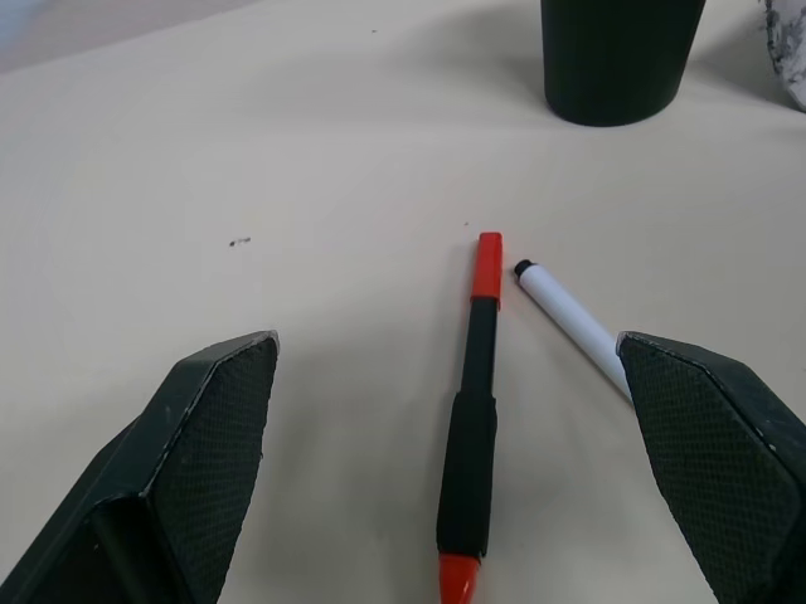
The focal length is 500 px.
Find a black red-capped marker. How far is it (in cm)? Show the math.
Position in the image: (469, 429)
Endpoints: (451, 416), (496, 420)
Apparent size = √((496 − 451)² + (420 − 416)²) = 45 px
Physical size ≈ 1.2 cm
Distance = focal length × physical size ÷ apparent size = 500 × 1.2 ÷ 45 = 13.3 cm
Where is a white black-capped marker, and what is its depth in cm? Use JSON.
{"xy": [569, 325], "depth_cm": 15.7}
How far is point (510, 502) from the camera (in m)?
0.129
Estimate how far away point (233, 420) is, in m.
0.079
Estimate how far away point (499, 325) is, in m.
0.167
